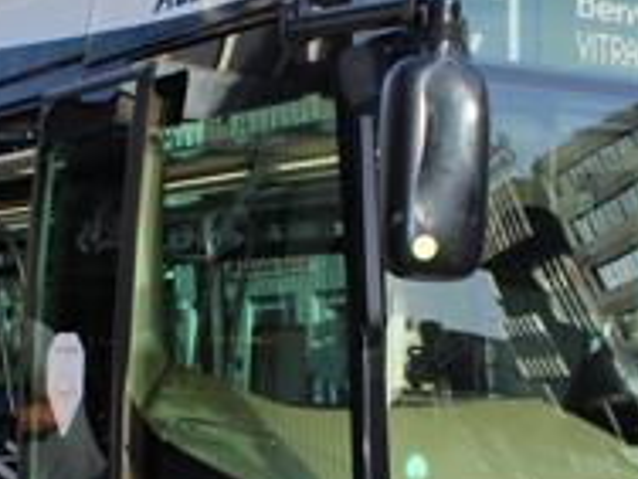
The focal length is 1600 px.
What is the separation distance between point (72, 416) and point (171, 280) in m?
0.68

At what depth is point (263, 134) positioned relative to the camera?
15.1ft

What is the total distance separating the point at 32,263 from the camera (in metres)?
5.58

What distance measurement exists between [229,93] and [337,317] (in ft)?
2.87

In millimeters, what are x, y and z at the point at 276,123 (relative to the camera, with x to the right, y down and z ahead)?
(-121, -322, 4543)

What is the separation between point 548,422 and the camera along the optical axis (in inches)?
169

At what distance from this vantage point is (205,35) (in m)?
4.93

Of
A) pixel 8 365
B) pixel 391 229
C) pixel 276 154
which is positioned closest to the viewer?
pixel 391 229

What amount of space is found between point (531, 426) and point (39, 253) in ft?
6.71

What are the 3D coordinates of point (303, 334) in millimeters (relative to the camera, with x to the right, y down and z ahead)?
(-42, 260, 4369)

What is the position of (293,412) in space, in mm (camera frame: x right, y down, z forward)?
(-70, 473, 4356)

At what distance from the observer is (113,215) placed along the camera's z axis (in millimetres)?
5117

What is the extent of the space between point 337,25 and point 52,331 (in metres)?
1.72

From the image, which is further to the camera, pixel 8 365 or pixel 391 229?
pixel 8 365

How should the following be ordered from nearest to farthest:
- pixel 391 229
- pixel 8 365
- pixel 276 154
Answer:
1. pixel 391 229
2. pixel 276 154
3. pixel 8 365

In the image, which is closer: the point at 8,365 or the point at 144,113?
the point at 144,113

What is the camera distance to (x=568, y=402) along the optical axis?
433 centimetres

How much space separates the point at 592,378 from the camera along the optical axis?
14.4 ft

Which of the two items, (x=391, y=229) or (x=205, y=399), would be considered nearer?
(x=391, y=229)

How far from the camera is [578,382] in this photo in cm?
436

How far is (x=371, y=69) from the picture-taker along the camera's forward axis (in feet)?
13.6

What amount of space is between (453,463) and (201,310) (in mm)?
1011

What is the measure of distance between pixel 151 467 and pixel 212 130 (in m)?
1.02
